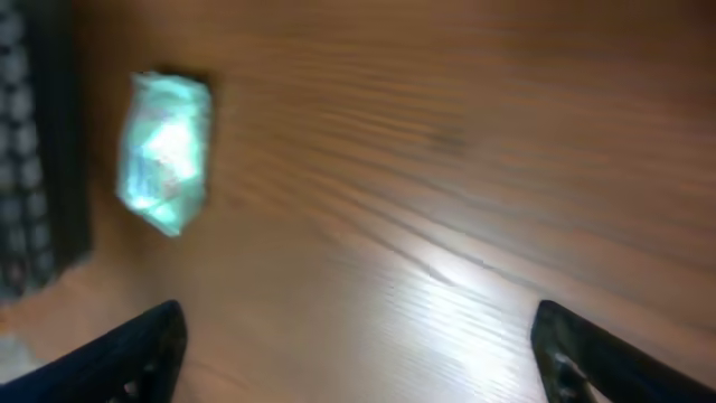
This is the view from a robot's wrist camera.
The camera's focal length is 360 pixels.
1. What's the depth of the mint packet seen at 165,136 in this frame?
Depth: 29.4 centimetres.
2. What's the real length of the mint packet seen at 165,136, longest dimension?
I'd say 13.3 centimetres.
